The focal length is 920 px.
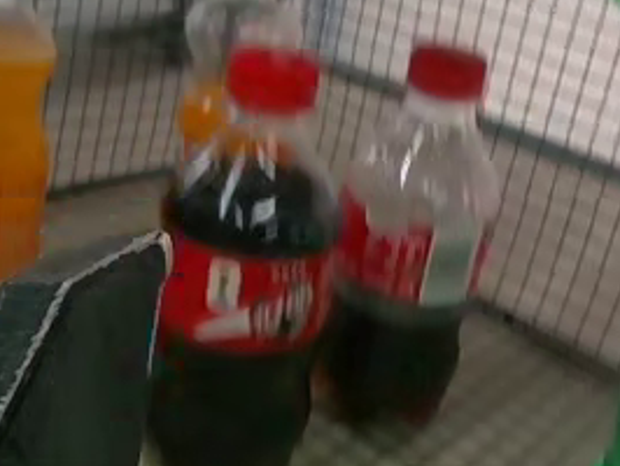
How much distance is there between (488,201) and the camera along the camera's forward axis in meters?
0.36

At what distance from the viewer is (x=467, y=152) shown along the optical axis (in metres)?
0.35

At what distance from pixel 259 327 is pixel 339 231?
4.5 centimetres

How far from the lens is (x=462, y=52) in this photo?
13.68 inches

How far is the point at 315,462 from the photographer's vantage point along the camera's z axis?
0.37 meters

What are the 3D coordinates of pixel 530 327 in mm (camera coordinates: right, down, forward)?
(117, 50, 483)

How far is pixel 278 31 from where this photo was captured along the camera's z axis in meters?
0.45

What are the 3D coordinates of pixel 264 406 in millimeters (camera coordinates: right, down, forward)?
(-15, 60, 330)

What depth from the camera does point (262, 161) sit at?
0.30m

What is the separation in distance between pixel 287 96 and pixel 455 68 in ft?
0.27

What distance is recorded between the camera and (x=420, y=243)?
0.35m

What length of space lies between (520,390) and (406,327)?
0.10m

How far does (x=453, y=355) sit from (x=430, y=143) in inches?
4.01

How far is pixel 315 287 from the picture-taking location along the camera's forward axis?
1.046ft

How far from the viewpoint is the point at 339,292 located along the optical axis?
1.192ft

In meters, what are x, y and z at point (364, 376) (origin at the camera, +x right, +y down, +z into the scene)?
(0.023, 0.058, 0.382)
